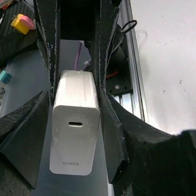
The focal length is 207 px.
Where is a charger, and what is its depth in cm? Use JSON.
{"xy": [74, 138], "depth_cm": 14.3}
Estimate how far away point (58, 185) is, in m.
0.487
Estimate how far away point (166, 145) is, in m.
0.039
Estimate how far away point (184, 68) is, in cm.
47.2
